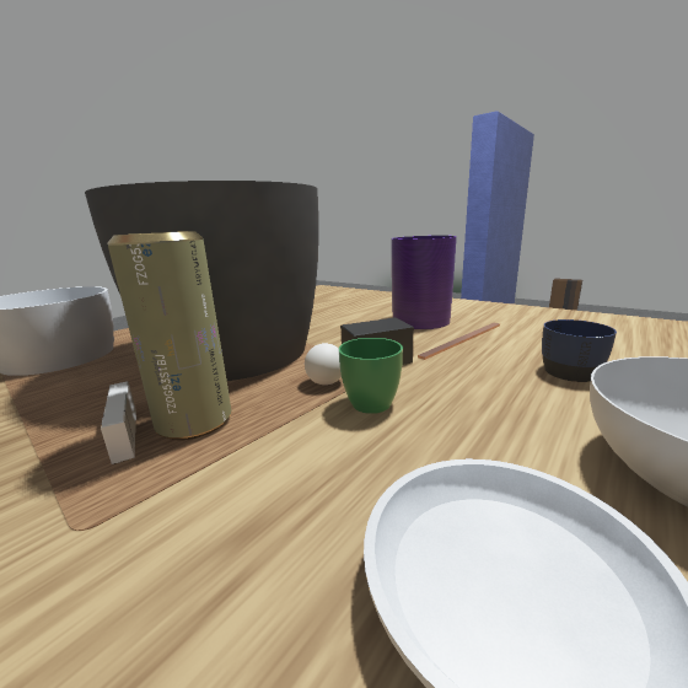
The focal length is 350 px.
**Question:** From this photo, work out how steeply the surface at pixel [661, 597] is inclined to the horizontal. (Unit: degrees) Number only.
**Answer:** 62

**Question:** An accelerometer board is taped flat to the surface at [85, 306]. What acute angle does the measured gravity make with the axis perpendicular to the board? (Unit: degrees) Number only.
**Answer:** 88

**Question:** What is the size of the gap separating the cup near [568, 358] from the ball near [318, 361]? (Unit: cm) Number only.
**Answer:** 17.5

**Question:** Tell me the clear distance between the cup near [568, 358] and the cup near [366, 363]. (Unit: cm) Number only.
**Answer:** 13.7

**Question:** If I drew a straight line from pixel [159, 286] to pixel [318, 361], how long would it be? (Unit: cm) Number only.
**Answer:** 13.3

